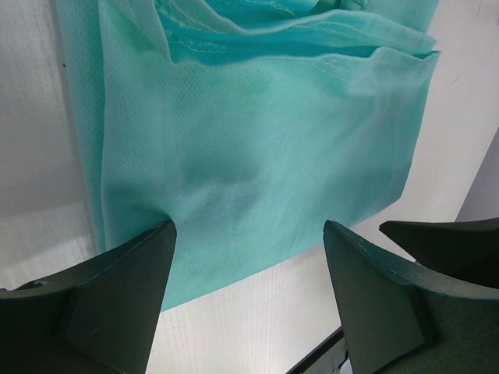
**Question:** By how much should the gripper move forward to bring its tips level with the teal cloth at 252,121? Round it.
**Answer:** about 0.04 meters

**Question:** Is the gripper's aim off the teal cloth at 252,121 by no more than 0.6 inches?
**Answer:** no

